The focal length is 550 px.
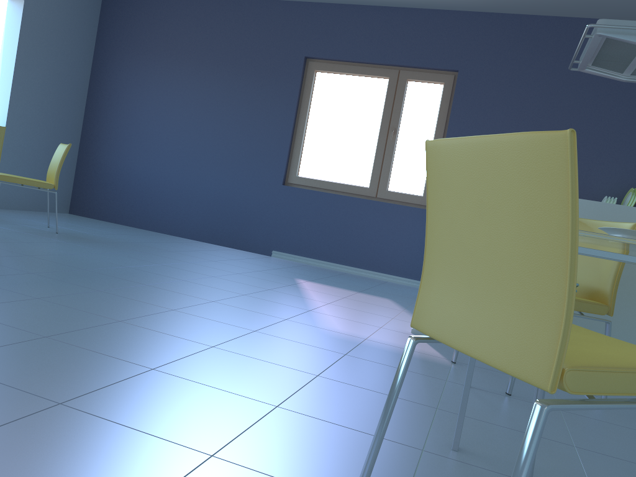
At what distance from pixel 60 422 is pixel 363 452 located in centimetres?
66

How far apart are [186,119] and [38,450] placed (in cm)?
506

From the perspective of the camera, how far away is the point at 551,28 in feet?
15.3

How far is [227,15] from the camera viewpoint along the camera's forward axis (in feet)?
18.4

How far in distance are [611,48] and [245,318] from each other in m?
2.25

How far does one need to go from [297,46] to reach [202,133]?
4.28 feet

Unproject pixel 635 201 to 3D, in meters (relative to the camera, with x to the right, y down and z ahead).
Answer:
(2.49, -0.29, 4.33)

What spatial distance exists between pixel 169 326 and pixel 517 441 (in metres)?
1.27

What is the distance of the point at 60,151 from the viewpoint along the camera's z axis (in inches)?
172

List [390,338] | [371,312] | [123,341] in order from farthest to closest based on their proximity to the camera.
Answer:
[371,312], [390,338], [123,341]

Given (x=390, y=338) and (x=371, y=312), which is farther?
(x=371, y=312)

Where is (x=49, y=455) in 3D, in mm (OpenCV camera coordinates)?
(-493, 398, 1010)

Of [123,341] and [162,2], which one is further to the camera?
[162,2]

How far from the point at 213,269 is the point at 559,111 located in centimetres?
315

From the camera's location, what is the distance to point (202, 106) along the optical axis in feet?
18.6

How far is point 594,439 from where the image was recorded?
1652 millimetres

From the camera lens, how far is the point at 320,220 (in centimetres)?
528

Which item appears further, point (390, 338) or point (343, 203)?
point (343, 203)

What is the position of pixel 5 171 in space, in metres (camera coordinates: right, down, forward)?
(-3.01, -0.65, 5.30)

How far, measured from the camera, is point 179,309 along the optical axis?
2388 millimetres

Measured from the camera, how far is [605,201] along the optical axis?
435cm

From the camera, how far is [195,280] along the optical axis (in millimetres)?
3224

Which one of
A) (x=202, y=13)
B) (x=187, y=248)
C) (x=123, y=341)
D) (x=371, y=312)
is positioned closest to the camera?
(x=123, y=341)
